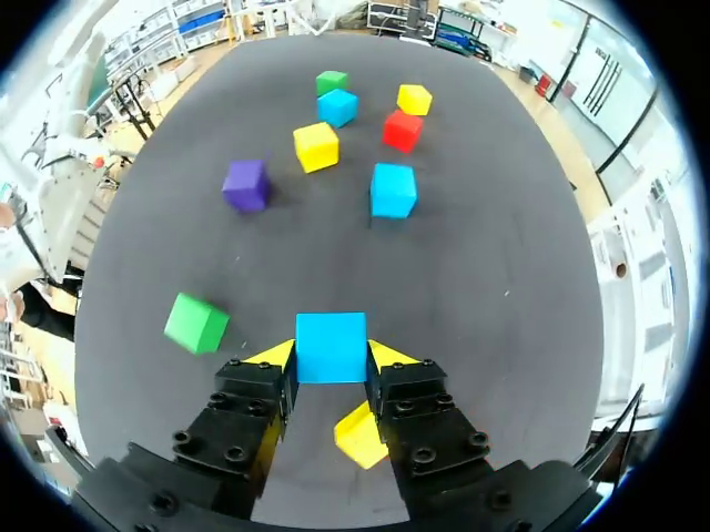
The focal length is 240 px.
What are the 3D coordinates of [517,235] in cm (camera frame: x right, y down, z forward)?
(17.8, -2.3, 18.5)

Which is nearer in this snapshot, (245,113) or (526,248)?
(526,248)

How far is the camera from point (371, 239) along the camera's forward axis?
17.9 cm

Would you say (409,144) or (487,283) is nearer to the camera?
(487,283)

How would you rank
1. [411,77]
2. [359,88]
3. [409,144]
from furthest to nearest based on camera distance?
[411,77] > [359,88] > [409,144]

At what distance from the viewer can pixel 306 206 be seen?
0.19 m

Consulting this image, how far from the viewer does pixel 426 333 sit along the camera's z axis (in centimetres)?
15.4

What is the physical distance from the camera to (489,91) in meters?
0.30

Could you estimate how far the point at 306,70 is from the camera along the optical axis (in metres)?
0.28

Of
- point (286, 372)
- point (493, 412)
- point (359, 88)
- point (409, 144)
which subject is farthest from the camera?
point (359, 88)

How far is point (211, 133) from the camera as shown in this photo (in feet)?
0.75

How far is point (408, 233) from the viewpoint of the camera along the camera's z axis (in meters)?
0.18

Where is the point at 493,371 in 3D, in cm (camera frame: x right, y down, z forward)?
(12.2, 9.1, 14.1)

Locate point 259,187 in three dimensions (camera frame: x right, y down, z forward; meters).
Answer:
(-0.062, -0.054, 0.168)

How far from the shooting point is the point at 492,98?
11.31 inches

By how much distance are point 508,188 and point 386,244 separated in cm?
17.1

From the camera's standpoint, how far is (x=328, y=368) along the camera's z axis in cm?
8.8

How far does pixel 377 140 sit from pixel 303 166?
8.4 cm

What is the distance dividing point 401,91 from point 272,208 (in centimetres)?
21.9

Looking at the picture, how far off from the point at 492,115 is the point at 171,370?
1.658 ft

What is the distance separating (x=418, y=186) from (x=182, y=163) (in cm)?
25.8

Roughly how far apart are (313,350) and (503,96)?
0.54 metres

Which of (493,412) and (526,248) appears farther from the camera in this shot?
(526,248)
